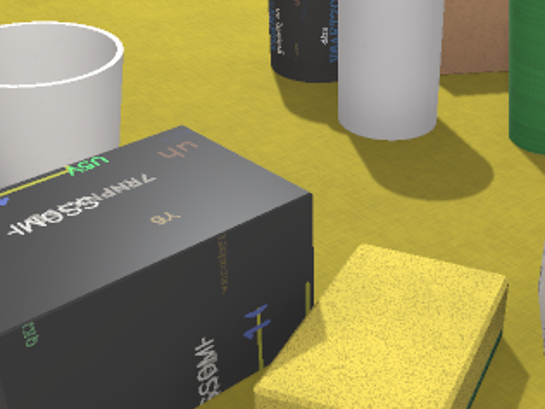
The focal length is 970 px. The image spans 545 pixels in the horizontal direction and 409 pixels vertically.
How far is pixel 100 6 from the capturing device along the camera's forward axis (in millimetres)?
837

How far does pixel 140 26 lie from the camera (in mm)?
797

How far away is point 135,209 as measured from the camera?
1.314 feet

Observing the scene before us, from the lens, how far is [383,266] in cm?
43.8

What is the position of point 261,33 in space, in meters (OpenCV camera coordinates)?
(-0.007, -0.133, 0.785)

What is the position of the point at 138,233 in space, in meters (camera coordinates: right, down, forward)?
(-0.050, 0.012, 0.385)

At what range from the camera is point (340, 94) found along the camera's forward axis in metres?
0.63

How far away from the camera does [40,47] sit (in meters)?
0.57

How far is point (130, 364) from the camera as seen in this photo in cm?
37.7

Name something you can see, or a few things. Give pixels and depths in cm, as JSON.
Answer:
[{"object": "mug", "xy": [390, 38], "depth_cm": 58.9}]

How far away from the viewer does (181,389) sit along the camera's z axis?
40.1 cm
